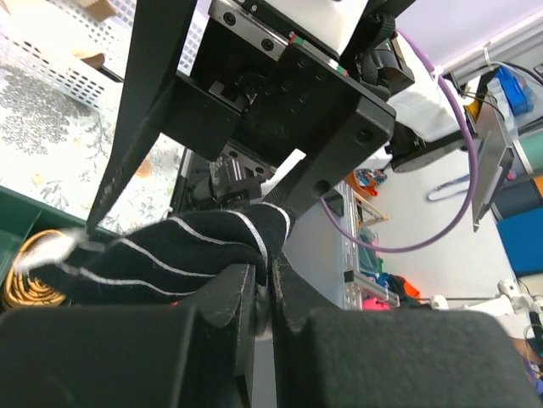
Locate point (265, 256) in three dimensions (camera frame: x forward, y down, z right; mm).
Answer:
(118, 17, 0)

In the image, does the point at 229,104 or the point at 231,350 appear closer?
the point at 231,350

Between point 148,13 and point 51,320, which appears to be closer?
point 51,320

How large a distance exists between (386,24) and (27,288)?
1.205 feet

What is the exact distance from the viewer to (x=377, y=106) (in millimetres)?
149

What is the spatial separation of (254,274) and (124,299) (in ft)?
0.191

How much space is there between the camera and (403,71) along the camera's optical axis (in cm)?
26.6

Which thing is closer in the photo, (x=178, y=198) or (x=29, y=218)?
(x=29, y=218)

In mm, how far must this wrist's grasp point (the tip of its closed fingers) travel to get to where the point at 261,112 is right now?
70

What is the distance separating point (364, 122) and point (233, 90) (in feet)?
0.235

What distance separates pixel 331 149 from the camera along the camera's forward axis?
6.07 inches

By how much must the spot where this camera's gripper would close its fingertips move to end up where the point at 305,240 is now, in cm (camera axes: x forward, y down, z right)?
(62.8, 6.1, 9.7)

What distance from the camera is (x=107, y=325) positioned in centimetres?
3.2

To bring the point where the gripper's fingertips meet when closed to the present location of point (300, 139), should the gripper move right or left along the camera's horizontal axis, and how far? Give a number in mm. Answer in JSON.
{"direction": "right", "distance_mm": 21}

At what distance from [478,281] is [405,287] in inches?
15.63

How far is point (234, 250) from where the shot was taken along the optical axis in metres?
0.114

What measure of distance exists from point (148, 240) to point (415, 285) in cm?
230.0

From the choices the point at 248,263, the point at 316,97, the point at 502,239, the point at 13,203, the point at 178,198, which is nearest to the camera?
the point at 248,263

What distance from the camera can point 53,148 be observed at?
42.6cm

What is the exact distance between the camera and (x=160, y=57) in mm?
139

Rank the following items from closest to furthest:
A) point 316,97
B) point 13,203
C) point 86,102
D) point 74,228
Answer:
point 316,97
point 13,203
point 74,228
point 86,102

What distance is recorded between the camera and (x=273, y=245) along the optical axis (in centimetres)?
11.9

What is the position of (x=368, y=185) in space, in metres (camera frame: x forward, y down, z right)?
(2.662, -0.171, 0.831)

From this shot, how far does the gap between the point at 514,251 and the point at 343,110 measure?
2143mm

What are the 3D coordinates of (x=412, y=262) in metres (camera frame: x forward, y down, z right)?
(2.204, 0.366, 0.985)

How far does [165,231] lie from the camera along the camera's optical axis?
0.122 m

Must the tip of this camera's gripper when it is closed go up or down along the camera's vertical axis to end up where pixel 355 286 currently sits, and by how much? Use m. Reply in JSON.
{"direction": "down", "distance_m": 0.182}
